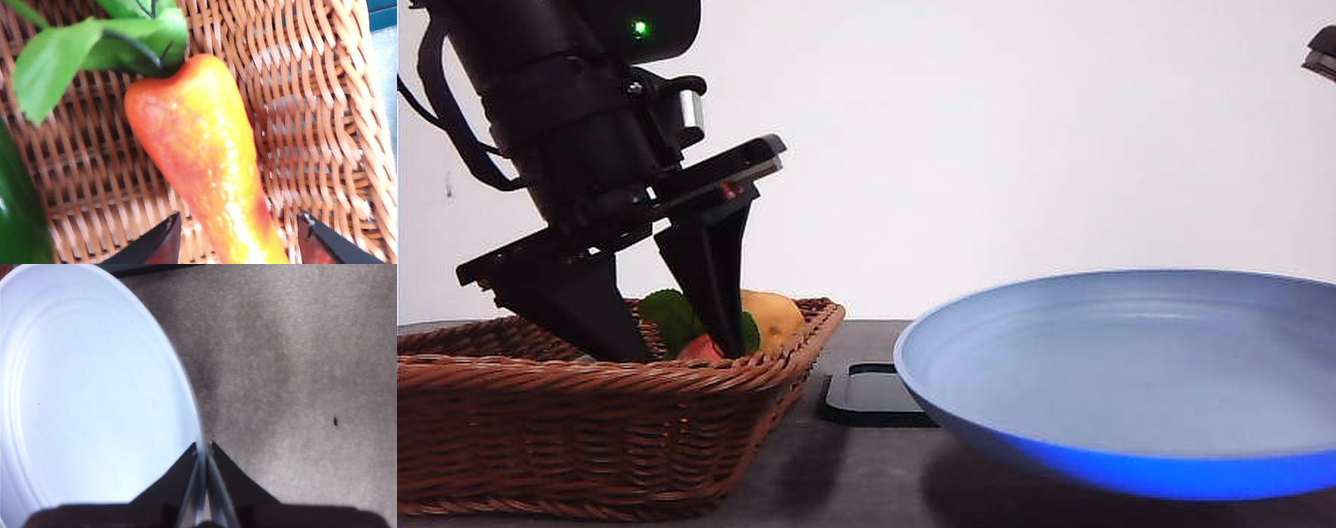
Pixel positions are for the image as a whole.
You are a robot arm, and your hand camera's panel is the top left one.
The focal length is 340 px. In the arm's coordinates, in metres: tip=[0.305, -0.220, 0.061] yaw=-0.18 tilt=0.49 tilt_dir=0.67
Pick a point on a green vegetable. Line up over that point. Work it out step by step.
Green vegetable: pixel (18, 229)
Spot straight below the gripper: (211, 215)
Gap right in the image ≈ -0.073 m
Gap up in the image ≈ 0.006 m (measured parallel to the ground, though from here the point appears below the landing spot)
Image right, in the arm's axes = (cos(yaw), sin(yaw)) = (cos(-0.18), sin(-0.18)) = (0.984, -0.179)
Image up, in the arm's axes = (-sin(yaw), cos(yaw)) = (0.179, 0.984)
Move = gap right * image right + gap up * image up = -0.073 * (0.984, -0.179) + 0.006 * (0.179, 0.984) = (-0.071, 0.019) m
New position = tip + move = (0.305, -0.220) + (-0.071, 0.019) = (0.234, -0.201) m
Length of the move = sqrt((-0.071)^2 + 0.019^2) = 0.073 m
Already lined up (within 0.02 m)? 0.073 >= 0.02, so no
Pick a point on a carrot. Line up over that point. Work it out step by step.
Carrot: pixel (208, 176)
Spot straight below the gripper: (211, 215)
Gap right in the image ≈ -0.012 m
Gap up in the image ≈ 0.022 m
Image right, in the arm's axes = (cos(yaw), sin(yaw)) = (cos(-0.18), sin(-0.18)) = (0.984, -0.179)
Image up, in the arm's axes = (-sin(yaw), cos(yaw)) = (0.179, 0.984)
Move = gap right * image right + gap up * image up = -0.012 * (0.984, -0.179) + 0.022 * (0.179, 0.984) = (-0.008, 0.024) m
New position = tip + move = (0.305, -0.220) + (-0.008, 0.024) = (0.297, -0.196) m
Length of the move = sqrt((-0.008)^2 + 0.024^2) = 0.025 m
Already lined up (within 0.02 m)? 0.025 >= 0.02, so no
